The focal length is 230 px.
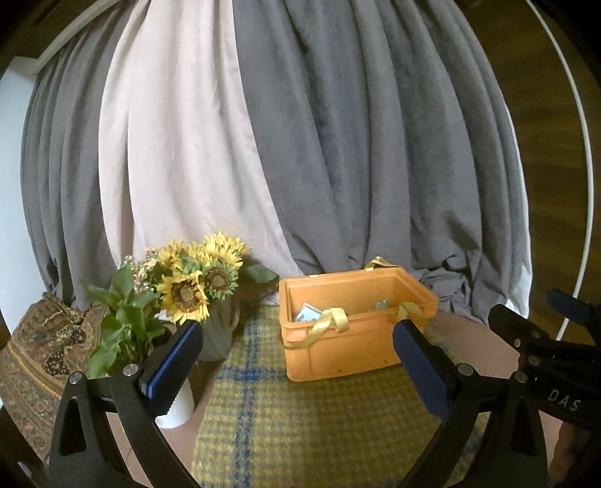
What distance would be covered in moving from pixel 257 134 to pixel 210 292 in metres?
0.391

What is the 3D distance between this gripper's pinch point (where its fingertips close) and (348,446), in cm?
28.8

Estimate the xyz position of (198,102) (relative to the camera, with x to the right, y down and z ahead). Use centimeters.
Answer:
(-23.9, -36.6, 42.7)

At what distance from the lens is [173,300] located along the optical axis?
34.4cm

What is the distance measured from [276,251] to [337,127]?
34.5cm

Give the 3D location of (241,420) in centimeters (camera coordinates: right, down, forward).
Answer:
(-9.4, 27.8, 30.7)

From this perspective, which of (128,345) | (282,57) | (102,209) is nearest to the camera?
(128,345)

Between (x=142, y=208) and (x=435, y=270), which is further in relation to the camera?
(x=435, y=270)

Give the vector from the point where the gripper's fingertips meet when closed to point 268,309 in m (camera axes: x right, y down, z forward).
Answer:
(-0.078, 0.108, 0.460)

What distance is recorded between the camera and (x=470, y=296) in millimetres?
529

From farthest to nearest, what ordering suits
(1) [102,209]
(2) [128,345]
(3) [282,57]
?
(1) [102,209] > (3) [282,57] > (2) [128,345]

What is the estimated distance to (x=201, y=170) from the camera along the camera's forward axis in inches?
19.42

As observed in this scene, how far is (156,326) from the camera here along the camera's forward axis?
0.269 m

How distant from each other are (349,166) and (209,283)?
0.384 metres

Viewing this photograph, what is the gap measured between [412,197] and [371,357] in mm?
426

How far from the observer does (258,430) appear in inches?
11.43

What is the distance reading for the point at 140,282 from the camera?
0.333 metres

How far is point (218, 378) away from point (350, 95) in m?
0.692

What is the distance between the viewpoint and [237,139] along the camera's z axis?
0.511 m

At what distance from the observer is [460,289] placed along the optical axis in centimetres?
56.2

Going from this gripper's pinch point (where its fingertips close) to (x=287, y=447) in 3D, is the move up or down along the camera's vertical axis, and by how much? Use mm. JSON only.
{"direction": "down", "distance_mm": 255}

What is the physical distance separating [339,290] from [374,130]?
1.266ft

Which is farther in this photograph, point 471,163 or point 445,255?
point 445,255

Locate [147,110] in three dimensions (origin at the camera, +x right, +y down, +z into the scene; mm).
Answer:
(-377, -363, 400)

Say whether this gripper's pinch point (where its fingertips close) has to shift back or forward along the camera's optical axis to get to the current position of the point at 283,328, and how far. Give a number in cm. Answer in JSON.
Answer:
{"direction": "forward", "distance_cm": 22.9}

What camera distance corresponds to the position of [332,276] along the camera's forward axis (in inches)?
20.75
